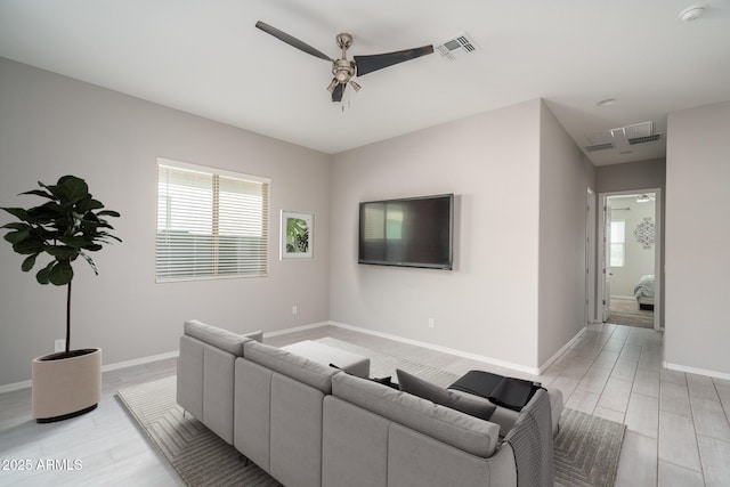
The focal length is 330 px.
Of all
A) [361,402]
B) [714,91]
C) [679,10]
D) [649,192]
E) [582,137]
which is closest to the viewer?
[361,402]

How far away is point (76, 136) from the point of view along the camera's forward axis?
11.1ft

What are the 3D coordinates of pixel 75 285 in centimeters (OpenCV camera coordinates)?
(-288, 42, 334)

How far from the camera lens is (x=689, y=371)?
371 cm

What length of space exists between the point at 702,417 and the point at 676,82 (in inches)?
118

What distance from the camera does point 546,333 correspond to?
12.6ft

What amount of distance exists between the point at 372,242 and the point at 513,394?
3290mm

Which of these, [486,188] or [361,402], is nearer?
[361,402]

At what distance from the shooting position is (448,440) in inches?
48.4

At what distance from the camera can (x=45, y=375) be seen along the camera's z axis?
2.48 metres

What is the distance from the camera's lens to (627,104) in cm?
368

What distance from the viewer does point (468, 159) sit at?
13.7ft

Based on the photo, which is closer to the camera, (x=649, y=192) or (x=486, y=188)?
(x=486, y=188)

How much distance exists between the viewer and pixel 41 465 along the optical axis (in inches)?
81.2

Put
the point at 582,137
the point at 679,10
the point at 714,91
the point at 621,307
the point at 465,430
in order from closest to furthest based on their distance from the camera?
the point at 465,430, the point at 679,10, the point at 714,91, the point at 582,137, the point at 621,307

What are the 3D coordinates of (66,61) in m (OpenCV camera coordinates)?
(-2.70, -1.65, 3.03)

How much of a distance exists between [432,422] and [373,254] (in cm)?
379

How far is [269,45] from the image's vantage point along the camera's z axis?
107 inches

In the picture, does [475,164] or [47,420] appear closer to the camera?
[47,420]

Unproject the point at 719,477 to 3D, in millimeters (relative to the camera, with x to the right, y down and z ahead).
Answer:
(2138, 1412, 2021)

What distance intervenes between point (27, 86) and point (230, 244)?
8.10 ft

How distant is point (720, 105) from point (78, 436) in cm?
663

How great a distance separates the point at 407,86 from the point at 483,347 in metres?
3.07
